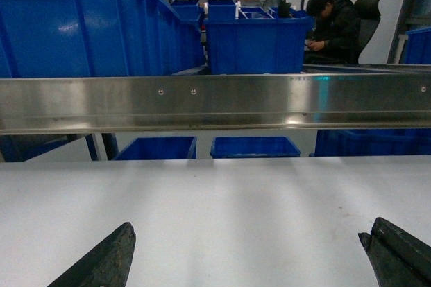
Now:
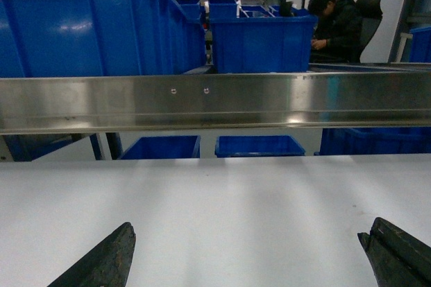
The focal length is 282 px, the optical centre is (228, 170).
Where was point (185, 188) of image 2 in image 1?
[172, 189]
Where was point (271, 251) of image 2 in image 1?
[253, 252]
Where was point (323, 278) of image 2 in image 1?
[303, 280]
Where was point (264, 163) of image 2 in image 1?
[253, 164]
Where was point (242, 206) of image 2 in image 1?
[228, 207]
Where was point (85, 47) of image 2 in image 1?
[72, 48]
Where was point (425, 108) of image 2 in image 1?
[413, 110]
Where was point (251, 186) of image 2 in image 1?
[238, 187]
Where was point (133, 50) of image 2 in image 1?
[120, 51]
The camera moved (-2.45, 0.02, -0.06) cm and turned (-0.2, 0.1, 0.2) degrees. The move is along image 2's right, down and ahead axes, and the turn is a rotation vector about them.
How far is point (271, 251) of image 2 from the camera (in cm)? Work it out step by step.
Same point in image 1: (253, 252)
Lens distortion: small
Corrected for the turn = (253, 252) rotated by (0.2, -0.1, -0.2) degrees = (253, 251)
Parallax in x = 253 - 271 = -18 px
Pixels from centre = 253 - 228 = 25 px
Depth = (focal length × move right - pixels from centre × move ahead) / parallax = (282 × (-2.45) - 25 × (-0.06)) / (-18) = (-690.9 - (-1.5)) / (-18) = -689.4 / (-18) = 38.3 cm
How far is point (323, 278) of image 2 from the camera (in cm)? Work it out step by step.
Same point in image 1: (303, 280)
Lens distortion: small
Corrected for the turn = (303, 280) rotated by (0.2, -0.1, -0.2) degrees = (303, 279)
Parallax in x = 303 - 323 = -20 px
Pixels from centre = 303 - 228 = 75 px
Depth = (focal length × move right - pixels from centre × move ahead) / parallax = (282 × (-2.45) - 75 × (-0.06)) / (-20) = (-690.9 - (-4.5)) / (-20) = -686.4 / (-20) = 34.3 cm
